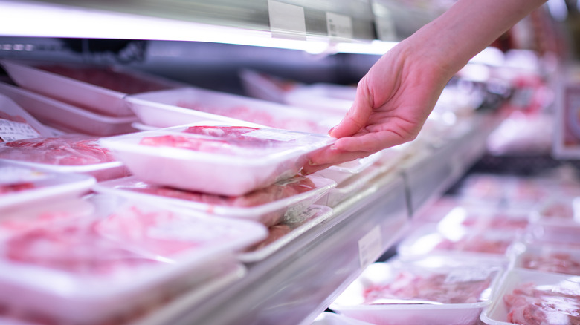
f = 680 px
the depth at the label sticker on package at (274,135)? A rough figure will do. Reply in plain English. About 0.59 metres from the camera.
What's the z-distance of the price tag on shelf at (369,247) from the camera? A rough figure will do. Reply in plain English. About 0.69 metres.
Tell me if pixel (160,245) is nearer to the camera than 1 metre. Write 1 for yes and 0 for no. 1
